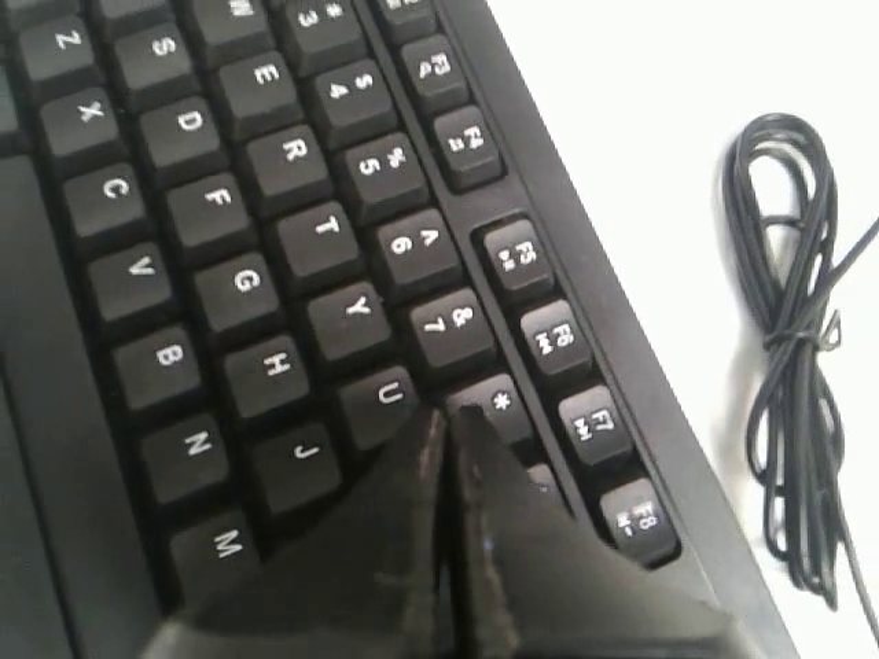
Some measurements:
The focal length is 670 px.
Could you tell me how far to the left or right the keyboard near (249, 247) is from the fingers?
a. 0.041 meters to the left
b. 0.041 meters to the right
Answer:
a
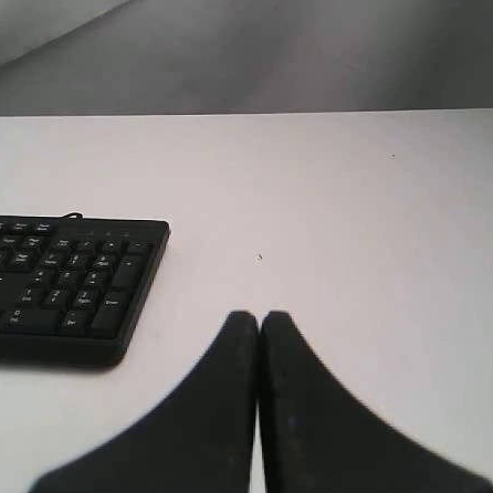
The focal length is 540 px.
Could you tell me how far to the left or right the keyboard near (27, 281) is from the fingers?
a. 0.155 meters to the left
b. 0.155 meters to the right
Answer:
a
